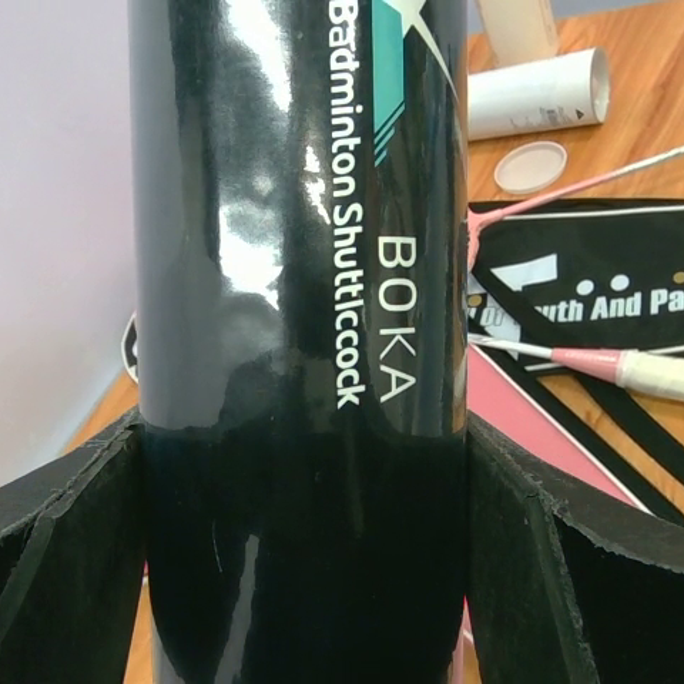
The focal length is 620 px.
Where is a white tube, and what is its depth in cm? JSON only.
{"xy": [550, 93], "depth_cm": 56.3}
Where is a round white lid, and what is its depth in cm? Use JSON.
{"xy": [529, 170], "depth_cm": 57.9}
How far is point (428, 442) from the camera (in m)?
0.106
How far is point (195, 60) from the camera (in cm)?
9.8
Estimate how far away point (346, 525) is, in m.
0.100
